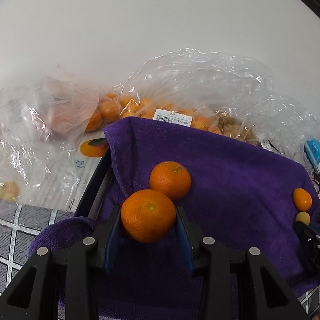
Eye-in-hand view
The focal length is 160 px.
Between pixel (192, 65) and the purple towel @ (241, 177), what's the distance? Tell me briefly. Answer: About 0.187 m apart.
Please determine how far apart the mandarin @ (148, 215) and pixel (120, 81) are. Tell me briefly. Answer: ~0.285 m
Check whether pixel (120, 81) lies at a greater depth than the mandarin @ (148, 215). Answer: Yes
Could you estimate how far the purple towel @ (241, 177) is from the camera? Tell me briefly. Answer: The purple towel @ (241, 177) sits about 0.201 m away.
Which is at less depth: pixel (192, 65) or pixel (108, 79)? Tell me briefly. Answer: Pixel (192, 65).
